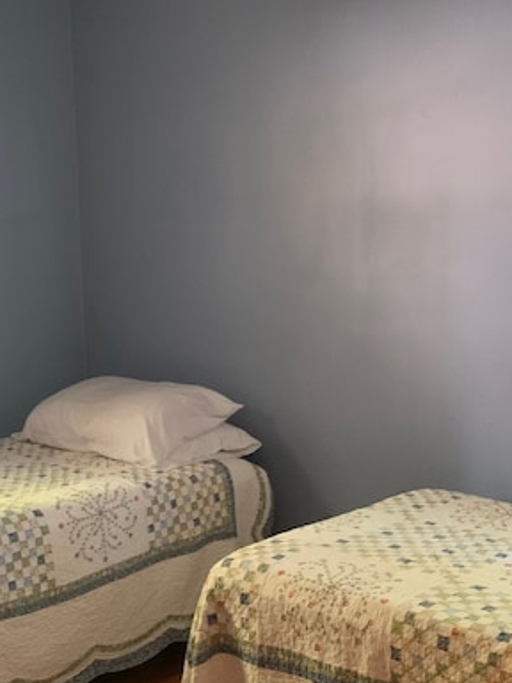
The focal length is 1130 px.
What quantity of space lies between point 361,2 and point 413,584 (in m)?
1.78

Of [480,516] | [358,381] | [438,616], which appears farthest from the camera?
[358,381]

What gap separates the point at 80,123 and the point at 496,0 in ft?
5.54

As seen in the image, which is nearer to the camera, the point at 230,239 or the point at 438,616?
the point at 438,616

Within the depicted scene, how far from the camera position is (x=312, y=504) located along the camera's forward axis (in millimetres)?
3674

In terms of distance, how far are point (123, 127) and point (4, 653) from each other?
1.97 m

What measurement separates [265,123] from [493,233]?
0.87 m

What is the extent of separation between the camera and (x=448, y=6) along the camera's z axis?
10.5 ft

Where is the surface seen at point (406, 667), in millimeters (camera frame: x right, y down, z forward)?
(302, 656, 2271)

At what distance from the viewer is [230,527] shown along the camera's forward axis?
11.6 feet

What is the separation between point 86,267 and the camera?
4.26m

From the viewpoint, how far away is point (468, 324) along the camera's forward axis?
3232mm

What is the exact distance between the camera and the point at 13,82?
402 centimetres

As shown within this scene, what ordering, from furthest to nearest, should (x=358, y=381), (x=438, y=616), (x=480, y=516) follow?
(x=358, y=381)
(x=480, y=516)
(x=438, y=616)

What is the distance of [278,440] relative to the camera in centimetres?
372

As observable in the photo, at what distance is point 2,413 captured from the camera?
4.04 metres

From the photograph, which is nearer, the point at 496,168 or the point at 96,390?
the point at 496,168

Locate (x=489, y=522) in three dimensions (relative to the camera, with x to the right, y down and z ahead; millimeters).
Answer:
(583, 454, 2877)

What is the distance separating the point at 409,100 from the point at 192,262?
96cm

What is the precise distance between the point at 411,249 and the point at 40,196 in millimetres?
1485

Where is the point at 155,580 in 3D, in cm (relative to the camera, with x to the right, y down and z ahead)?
(-30, 71, 331)

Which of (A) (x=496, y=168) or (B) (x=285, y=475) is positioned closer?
(A) (x=496, y=168)

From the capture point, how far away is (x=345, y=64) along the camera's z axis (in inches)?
136
